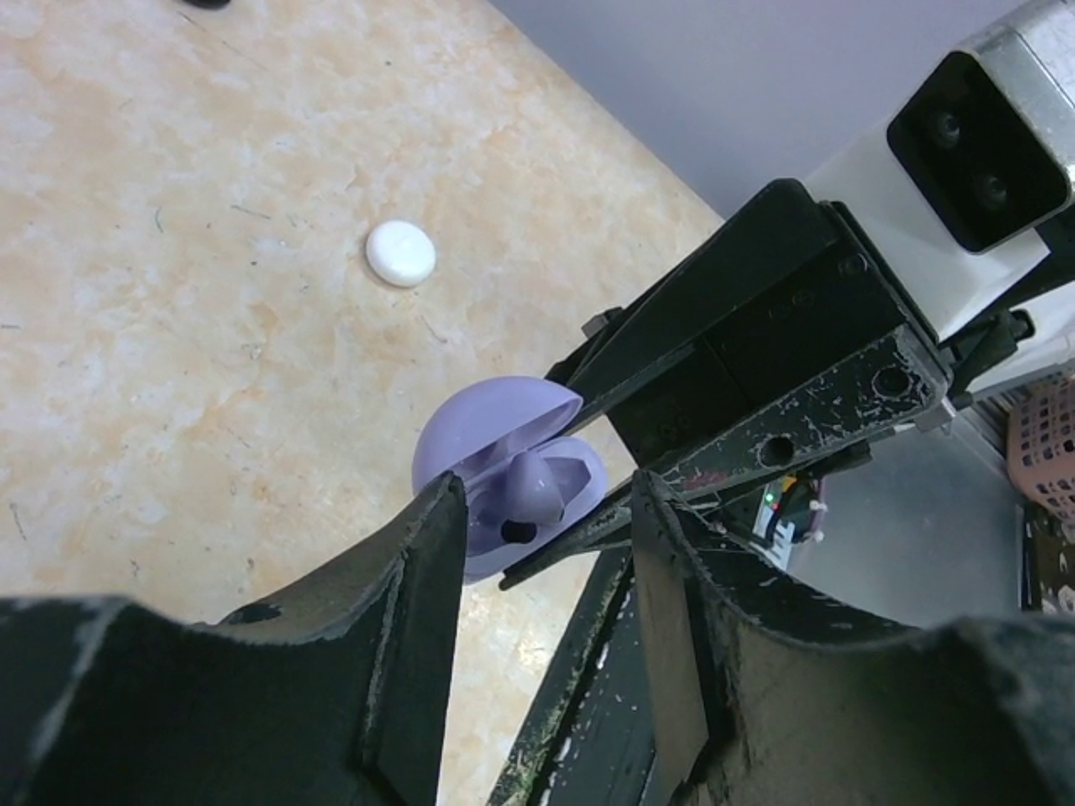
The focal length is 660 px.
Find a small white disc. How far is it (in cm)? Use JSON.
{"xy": [400, 252], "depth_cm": 45.7}
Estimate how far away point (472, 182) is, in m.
0.54
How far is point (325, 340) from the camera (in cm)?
42.5
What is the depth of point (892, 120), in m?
0.17
